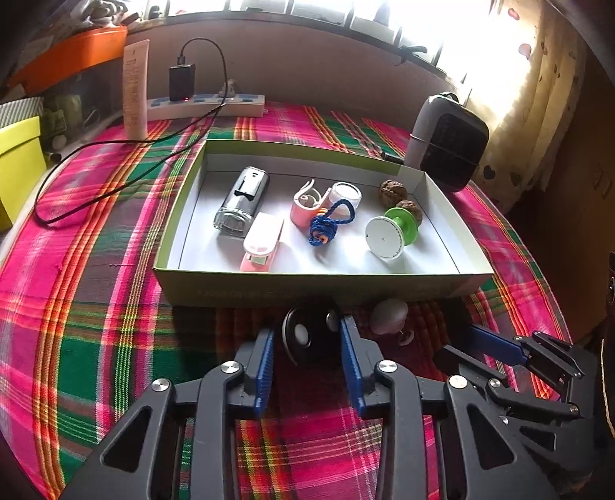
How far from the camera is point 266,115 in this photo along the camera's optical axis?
34.9 cm

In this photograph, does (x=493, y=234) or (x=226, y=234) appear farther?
(x=493, y=234)

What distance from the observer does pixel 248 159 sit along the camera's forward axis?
0.669 feet

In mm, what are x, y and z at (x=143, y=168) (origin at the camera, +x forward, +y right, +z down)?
(196, -176, -100)

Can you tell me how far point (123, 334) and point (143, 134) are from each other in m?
0.276

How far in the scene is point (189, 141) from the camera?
24.8 cm

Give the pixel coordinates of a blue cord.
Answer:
(327, 227)

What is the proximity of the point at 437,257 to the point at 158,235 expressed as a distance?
23.9cm

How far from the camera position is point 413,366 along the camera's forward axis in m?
0.130

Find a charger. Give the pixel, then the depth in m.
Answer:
(182, 81), 0.270 m

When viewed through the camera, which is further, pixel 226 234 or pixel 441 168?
pixel 441 168

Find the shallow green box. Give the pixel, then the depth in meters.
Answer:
(307,287), 0.119 meters

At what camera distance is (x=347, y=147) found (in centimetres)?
31.5

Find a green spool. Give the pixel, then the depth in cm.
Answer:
[391, 232], 16.2 cm

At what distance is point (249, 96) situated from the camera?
34.0cm

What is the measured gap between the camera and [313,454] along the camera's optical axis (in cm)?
8.9

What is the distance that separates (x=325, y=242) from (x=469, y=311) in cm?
14.1

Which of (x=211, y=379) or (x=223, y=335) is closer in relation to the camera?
(x=211, y=379)

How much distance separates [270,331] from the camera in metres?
0.106

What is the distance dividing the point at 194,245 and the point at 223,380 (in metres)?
0.107

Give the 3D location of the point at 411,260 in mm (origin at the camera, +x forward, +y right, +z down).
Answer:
(189, 89, 0)

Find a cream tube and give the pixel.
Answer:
(134,89)

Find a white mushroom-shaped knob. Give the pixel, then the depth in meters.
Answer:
(388, 315), 0.127 meters
